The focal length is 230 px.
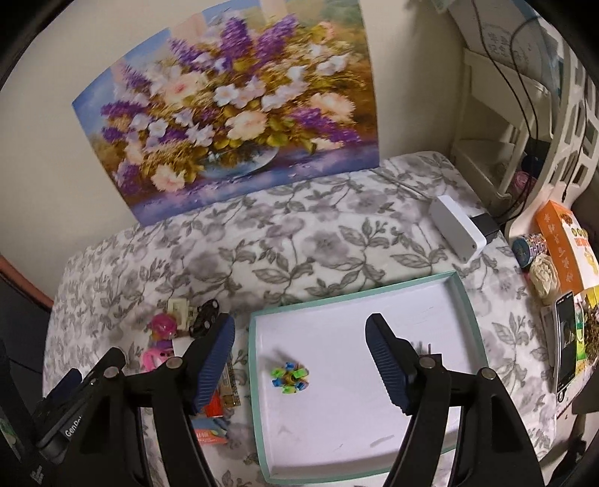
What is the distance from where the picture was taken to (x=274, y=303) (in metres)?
0.320

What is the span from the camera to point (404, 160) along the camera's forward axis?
0.439m

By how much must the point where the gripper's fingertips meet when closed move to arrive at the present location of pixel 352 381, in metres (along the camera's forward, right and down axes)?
(0.116, 0.064, 0.115)

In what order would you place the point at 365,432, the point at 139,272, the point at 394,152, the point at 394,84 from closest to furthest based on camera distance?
the point at 365,432 → the point at 394,84 → the point at 139,272 → the point at 394,152

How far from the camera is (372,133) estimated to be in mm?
376

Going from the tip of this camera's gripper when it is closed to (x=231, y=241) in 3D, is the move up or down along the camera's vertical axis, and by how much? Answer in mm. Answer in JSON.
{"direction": "up", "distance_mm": 64}

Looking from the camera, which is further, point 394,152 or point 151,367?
point 394,152

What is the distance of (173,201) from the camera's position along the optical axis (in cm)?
45.2

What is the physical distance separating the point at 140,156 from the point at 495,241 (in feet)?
2.307

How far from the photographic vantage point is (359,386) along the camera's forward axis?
0.241 metres

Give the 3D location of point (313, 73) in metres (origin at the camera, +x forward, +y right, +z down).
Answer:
(0.290, 0.024, -0.305)

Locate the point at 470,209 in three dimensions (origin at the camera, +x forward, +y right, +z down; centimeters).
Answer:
(34.3, 32.7, -9.1)

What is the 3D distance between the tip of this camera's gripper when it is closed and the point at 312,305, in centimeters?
16.3

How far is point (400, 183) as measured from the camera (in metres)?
0.403

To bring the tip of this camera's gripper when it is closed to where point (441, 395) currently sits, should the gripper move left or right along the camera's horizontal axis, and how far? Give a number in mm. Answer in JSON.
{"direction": "right", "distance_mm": 45}

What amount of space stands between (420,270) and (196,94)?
46.6 cm

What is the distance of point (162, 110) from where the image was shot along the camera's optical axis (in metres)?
0.301

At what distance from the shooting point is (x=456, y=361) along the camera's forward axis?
0.225 m

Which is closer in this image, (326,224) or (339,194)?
(326,224)

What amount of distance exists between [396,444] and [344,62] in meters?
0.557

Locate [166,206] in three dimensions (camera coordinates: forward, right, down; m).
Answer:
(0.458, -0.305, -0.117)

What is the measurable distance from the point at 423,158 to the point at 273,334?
0.477m

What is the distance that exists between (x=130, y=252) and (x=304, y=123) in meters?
0.490

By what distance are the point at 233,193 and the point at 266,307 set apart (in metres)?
0.265

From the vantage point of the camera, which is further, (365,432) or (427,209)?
(427,209)

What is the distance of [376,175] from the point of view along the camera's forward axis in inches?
16.72

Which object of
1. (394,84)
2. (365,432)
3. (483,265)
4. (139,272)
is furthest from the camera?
(139,272)
